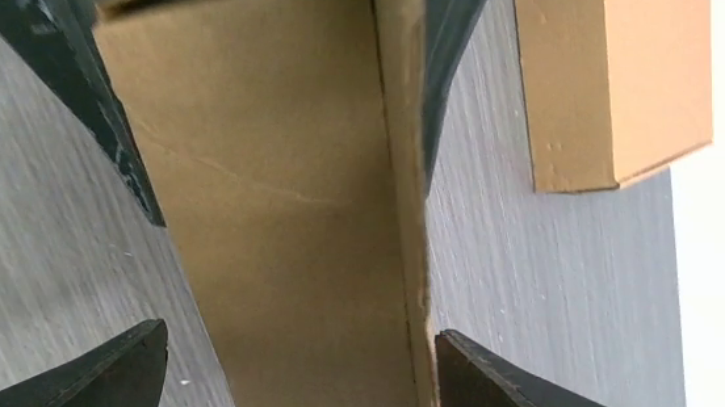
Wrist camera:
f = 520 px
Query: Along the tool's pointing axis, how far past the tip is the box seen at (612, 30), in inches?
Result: 10.3in.
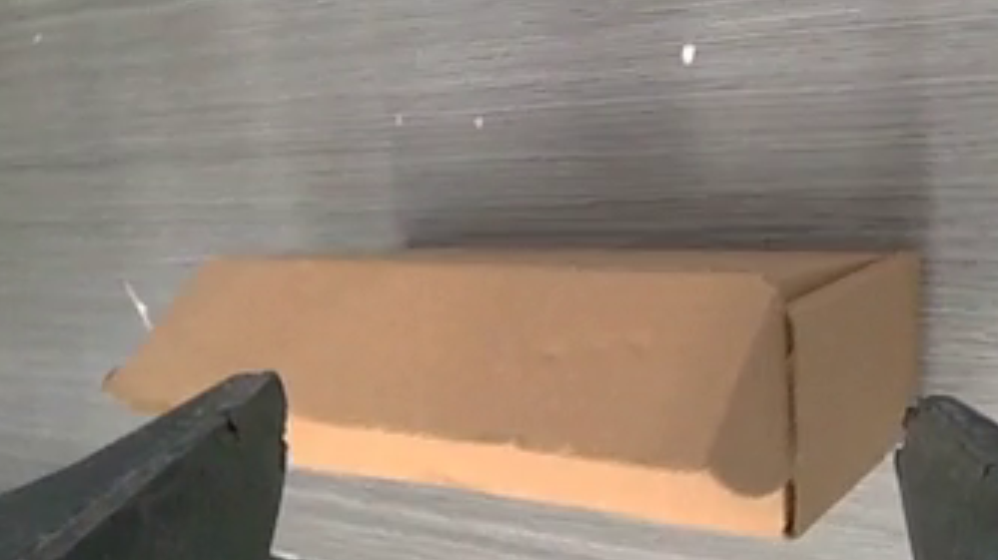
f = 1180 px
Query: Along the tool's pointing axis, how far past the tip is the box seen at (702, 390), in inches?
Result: 1.9in.
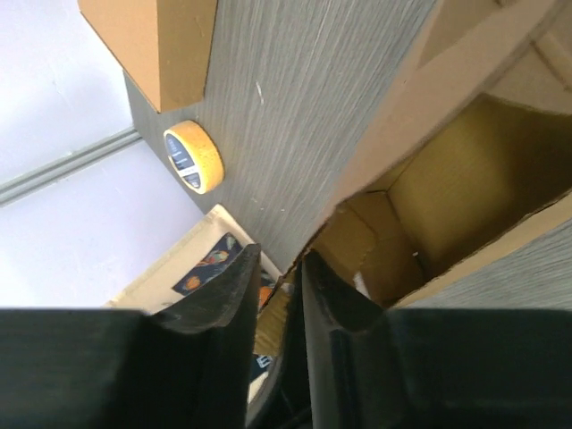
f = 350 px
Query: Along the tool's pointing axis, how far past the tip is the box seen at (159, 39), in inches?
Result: 10.0in.
